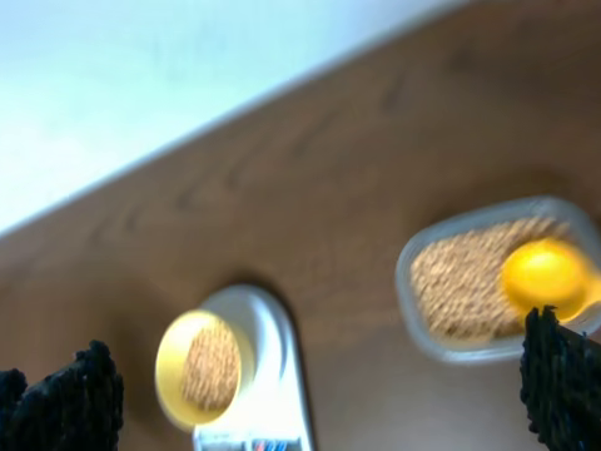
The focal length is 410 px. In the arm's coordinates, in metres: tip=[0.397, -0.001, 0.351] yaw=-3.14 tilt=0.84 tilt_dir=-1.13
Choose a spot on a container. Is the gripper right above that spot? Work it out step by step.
Container: at (452, 351)
Where the gripper would land: (452, 358)
Gap right in the picture ≈ 0.001 m
Gap up in the picture ≈ 0.005 m
Picture right, in the arm's axes = (cos(yaw), sin(yaw)) = (cos(-3.14), sin(-3.14)) = (-1.000, -0.002)
Picture up, in the arm's axes = (-sin(yaw), cos(yaw)) = (0.002, -1.000)
Move = gap right * picture right + gap up * picture up = 0.001 * (-1.000, -0.002) + 0.005 * (0.002, -1.000) = (-0.001, -0.005) m
Target = tip + move = (0.397, -0.001) + (-0.001, -0.005) = (0.396, -0.006) m
Length of the move = sqrt((-0.001)^2 + (-0.005)^2) = 0.005 m
Lined up (within 0.02 m)? 0.005 < 0.02, so yes
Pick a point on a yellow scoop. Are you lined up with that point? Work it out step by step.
Yellow scoop: at (550, 276)
Where the gripper would land: (452, 358)
Gap right in the picture ≈ 0.082 m
Gap up in the picture ≈ 0.064 m
Picture right, in the arm's axes = (cos(yaw), sin(yaw)) = (cos(-3.14), sin(-3.14)) = (-1.000, -0.002)
Picture up, in the arm's axes = (-sin(yaw), cos(yaw)) = (0.002, -1.000)
Move = gap right * picture right + gap up * picture up = 0.082 * (-1.000, -0.002) + 0.064 * (0.002, -1.000) = (-0.082, -0.064) m
Target = tip + move = (0.397, -0.001) + (-0.082, -0.064) = (0.315, -0.065) m
Length of the move = sqrt((-0.082)^2 + (-0.064)^2) = 0.104 m
Lined up (within 0.02 m)? 0.104 >= 0.02, so no
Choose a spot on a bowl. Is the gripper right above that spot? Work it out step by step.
Bowl: at (185, 414)
Where the gripper would land: (452, 358)
Gap right in the picture ≈ -0.285 m
Gap up in the picture ≈ -0.063 m
Picture right, in the arm's axes = (cos(yaw), sin(yaw)) = (cos(-3.14), sin(-3.14)) = (-1.000, -0.002)
Picture up, in the arm's axes = (-sin(yaw), cos(yaw)) = (0.002, -1.000)
Move = gap right * picture right + gap up * picture up = -0.285 * (-1.000, -0.002) + (-0.063) * (0.002, -1.000) = (0.285, 0.064) m
Target = tip + move = (0.397, -0.001) + (0.285, 0.064) = (0.682, 0.063) m
Length of the move = sqrt(0.285^2 + 0.064^2) = 0.292 m
Lined up (within 0.02 m)? 0.292 >= 0.02, so no
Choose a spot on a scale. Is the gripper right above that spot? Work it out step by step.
Scale: at (263, 425)
Where the gripper would land: (452, 358)
Gap right in the picture ≈ -0.217 m
Gap up in the picture ≈ -0.076 m
Picture right, in the arm's axes = (cos(yaw), sin(yaw)) = (cos(-3.14), sin(-3.14)) = (-1.000, -0.002)
Picture up, in the arm's axes = (-sin(yaw), cos(yaw)) = (0.002, -1.000)
Move = gap right * picture right + gap up * picture up = -0.217 * (-1.000, -0.002) + (-0.076) * (0.002, -1.000) = (0.217, 0.076) m
Target = tip + move = (0.397, -0.001) + (0.217, 0.076) = (0.614, 0.075) m
Length of the move = sqrt(0.217^2 + 0.076^2) = 0.230 m
Lined up (within 0.02 m)? 0.230 >= 0.02, so no
